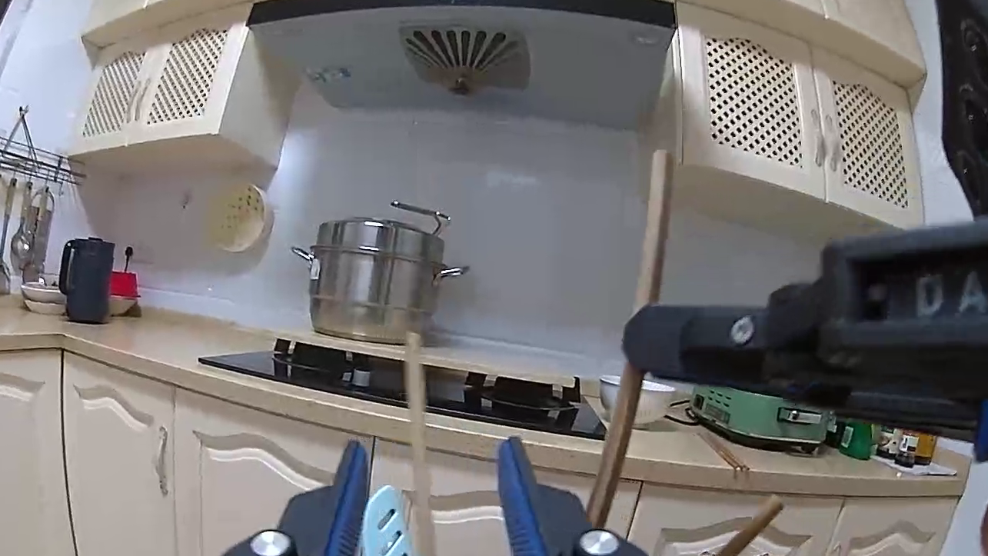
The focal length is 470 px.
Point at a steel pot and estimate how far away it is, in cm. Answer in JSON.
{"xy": [377, 274], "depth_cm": 92.6}
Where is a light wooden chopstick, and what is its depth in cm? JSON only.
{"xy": [743, 537], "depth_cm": 11.3}
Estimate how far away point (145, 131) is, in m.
1.131
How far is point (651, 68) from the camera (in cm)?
80.9
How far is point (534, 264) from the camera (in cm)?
120.6
